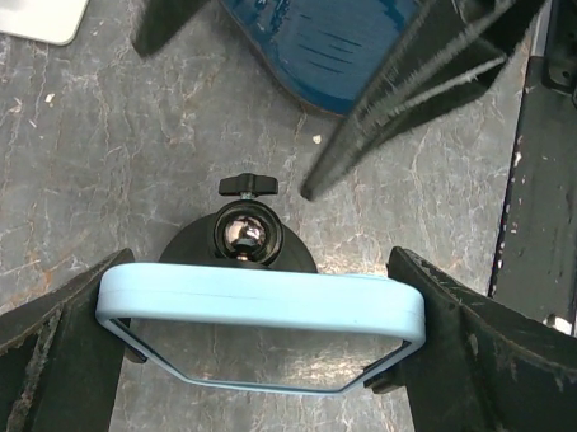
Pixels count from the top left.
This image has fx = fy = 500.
### What's the depth of the surface at 43,181 in this frame, in m?
About 0.345 metres

### What distance separates the surface at 498,48 from the surface at 367,308, in m?
About 0.103 metres

### Who's farther from the camera here, the surface at 550,402 or the surface at 144,172?
The surface at 144,172

### The surface at 43,181 and the surface at 550,402: distance, in m?
About 0.351 metres

### Camera distance of the surface at 367,308, in m?
About 0.103 metres

### please estimate depth for the surface at 206,276
I need it in m.
About 0.104 metres

### How much distance separates the camera from the surface at 498,48, in m?
About 0.157 metres

### What is the depth value of the surface at 90,376, in m?
About 0.106 metres

